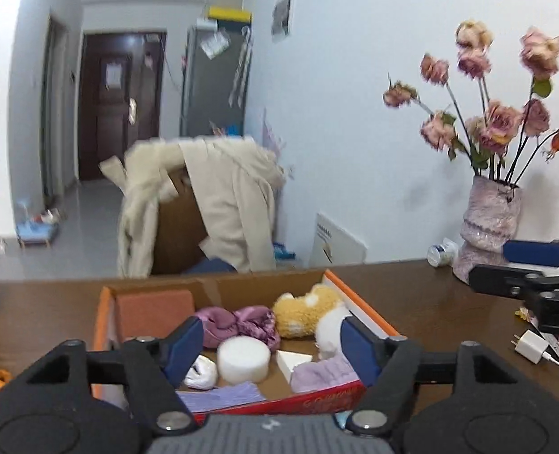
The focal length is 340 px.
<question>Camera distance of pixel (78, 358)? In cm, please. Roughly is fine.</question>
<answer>8 cm</answer>
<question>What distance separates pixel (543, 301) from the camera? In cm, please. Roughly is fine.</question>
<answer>13 cm</answer>
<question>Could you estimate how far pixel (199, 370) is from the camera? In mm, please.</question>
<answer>341 mm</answer>
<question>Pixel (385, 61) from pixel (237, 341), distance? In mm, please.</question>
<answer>1102 mm</answer>
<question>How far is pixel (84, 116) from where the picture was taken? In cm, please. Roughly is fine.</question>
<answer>378 cm</answer>
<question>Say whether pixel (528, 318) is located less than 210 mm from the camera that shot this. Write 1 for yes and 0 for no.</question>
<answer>0</answer>
